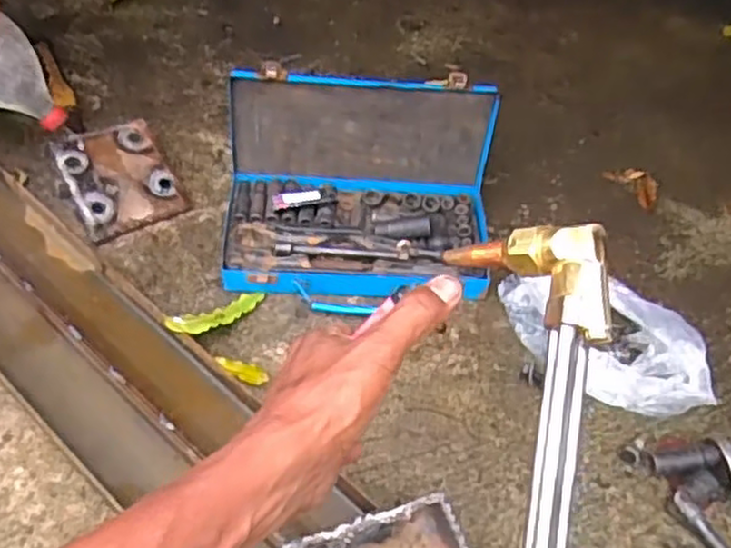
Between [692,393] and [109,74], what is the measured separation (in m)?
0.848

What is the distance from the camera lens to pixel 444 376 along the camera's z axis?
2.471ft

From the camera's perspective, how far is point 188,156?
93.1 centimetres

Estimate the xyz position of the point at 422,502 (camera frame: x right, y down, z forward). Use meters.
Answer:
(0.048, 0.190, 0.611)

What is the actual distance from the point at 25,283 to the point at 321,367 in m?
0.499

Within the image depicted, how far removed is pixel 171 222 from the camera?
0.854m

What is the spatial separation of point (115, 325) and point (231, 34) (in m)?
0.552

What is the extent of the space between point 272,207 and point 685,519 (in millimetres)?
522

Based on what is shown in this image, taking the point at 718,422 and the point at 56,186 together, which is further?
the point at 56,186

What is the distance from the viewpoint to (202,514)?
0.997ft

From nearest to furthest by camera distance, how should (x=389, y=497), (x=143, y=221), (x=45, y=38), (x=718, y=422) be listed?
(x=389, y=497) < (x=718, y=422) < (x=143, y=221) < (x=45, y=38)

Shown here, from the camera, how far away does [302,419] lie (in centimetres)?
34.7

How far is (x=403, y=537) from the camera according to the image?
0.590 meters

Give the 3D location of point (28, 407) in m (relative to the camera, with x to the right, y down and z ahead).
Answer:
(-0.323, 0.128, 0.699)

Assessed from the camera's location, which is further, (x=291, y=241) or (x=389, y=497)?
(x=291, y=241)

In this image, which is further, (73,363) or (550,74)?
(550,74)

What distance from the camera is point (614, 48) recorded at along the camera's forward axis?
46.66 inches

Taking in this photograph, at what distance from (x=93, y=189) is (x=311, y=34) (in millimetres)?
448

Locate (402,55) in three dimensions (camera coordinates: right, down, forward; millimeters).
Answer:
(57, -334, 1107)

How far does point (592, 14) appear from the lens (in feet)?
4.124

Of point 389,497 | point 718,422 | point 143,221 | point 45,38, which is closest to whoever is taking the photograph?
point 389,497

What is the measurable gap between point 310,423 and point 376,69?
82.1 cm

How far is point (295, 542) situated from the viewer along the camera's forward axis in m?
0.583
